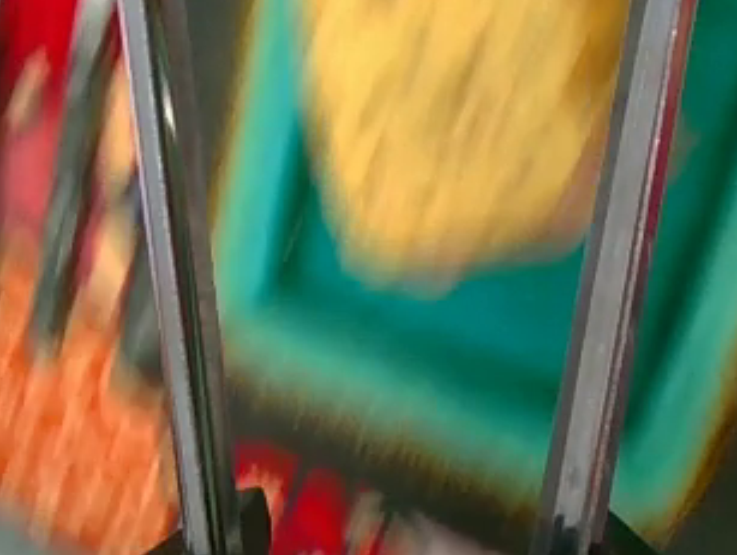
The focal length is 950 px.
**Please determine whether the surface at [133, 294] is closer to the camera than the surface at [238, 66]. Return a boolean.**
false

**The surface at [673, 460]: less than 7 in from camera? Return a boolean.**
false

**Quick one: the surface at [214, 500] nearer the lens than the surface at [702, 224]? Return a boolean.**
true

**depth of the surface at [517, 371]
Measure in inches.**
10.3

**quick q: the surface at [459, 128] under 4 in from the cam? Return a boolean.**
false

**Find the distance between the surface at [133, 294] and the surface at [459, 128]. Measure in inches.**
5.7

